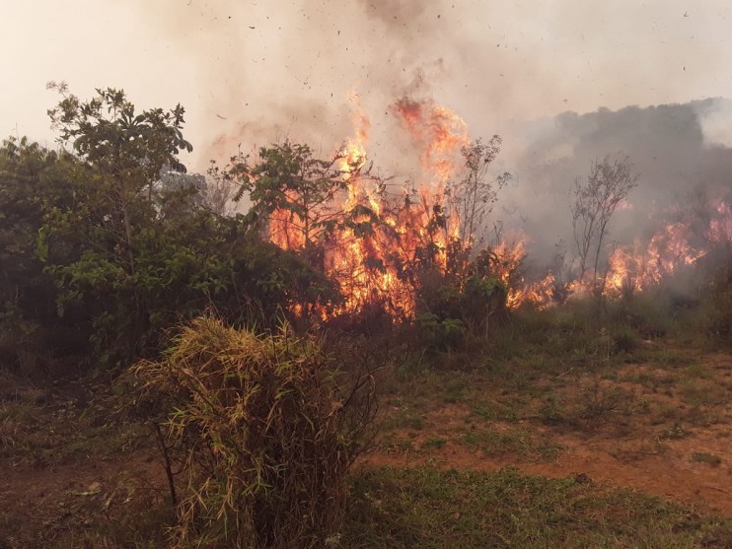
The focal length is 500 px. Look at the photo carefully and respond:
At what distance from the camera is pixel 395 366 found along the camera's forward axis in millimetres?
7929

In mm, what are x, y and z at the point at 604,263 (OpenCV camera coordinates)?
(8214, -374, 17476)

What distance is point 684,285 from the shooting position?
11.6 metres

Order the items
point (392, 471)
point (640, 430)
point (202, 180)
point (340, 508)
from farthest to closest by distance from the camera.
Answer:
point (202, 180)
point (640, 430)
point (392, 471)
point (340, 508)

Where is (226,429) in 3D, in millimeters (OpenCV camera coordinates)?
(-885, 982, 3180)

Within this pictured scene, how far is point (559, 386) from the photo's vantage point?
23.2ft

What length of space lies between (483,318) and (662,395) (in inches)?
120

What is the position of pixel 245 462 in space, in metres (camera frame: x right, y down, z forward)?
(-0.77, 1.20, 3.19)

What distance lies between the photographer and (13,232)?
793 cm

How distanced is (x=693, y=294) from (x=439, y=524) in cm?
946

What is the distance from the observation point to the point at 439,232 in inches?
405

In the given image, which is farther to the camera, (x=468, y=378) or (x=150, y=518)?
(x=468, y=378)

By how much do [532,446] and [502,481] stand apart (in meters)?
0.94

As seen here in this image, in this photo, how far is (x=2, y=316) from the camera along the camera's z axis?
7621 millimetres

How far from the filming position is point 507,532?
3.75 meters

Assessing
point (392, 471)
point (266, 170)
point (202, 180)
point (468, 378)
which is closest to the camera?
point (392, 471)

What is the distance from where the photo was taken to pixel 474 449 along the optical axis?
17.5 ft

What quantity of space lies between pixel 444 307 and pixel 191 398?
5.99 m

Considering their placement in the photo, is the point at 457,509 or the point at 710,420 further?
the point at 710,420

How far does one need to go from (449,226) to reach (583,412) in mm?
5602

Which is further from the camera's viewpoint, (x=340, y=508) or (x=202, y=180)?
(x=202, y=180)

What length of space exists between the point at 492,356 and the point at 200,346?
19.3 ft

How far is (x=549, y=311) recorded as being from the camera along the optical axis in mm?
9891
